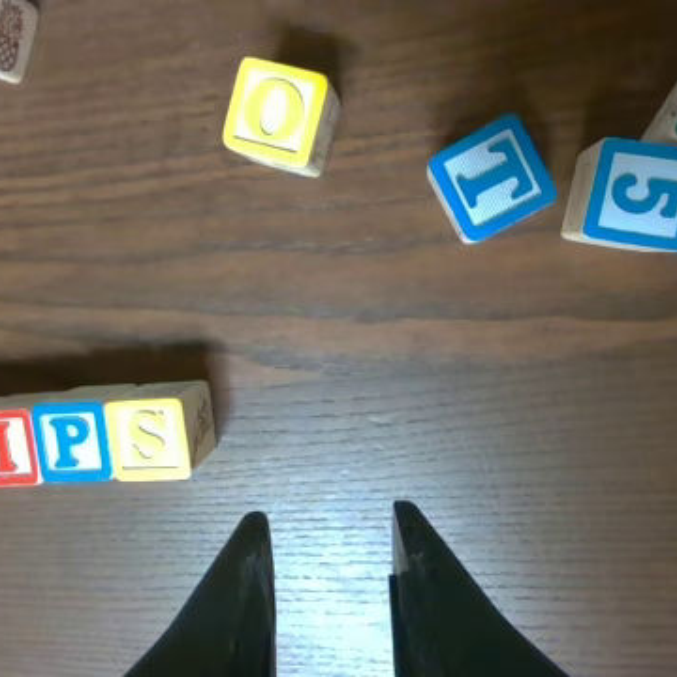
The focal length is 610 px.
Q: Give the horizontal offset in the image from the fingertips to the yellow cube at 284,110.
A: 10 millimetres left.
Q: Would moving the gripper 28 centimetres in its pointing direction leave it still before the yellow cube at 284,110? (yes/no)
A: No.
